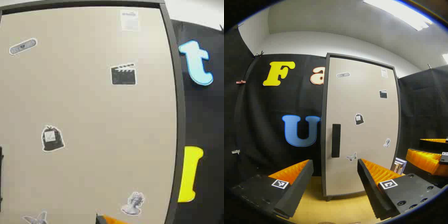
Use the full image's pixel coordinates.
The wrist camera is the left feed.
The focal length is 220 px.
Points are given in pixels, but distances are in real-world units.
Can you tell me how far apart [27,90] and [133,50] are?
8.41 inches

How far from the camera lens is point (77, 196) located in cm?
33.7

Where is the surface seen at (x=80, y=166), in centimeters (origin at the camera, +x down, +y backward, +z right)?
(10.4, -34.6, -5.0)

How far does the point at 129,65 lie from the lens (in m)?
0.377

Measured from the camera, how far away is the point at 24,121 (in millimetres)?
356

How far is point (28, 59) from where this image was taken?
37.7 centimetres

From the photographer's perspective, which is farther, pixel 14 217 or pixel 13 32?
pixel 13 32

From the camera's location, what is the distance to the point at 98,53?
1.249ft

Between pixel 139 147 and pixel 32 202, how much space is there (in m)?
0.216

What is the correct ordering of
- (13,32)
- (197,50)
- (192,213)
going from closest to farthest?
(13,32) → (192,213) → (197,50)

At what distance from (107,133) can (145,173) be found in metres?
0.101

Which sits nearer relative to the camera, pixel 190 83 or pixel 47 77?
pixel 47 77

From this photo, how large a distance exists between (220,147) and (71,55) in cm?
91.1

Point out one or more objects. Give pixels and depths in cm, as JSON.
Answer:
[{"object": "cabinet door", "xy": [82, 158], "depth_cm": 34.9}]

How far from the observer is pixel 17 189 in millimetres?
333

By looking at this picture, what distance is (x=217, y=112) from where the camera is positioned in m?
0.992

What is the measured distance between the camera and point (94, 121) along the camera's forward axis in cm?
35.9

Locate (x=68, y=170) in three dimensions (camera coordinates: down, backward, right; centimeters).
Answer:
(11.2, -34.4, -6.9)
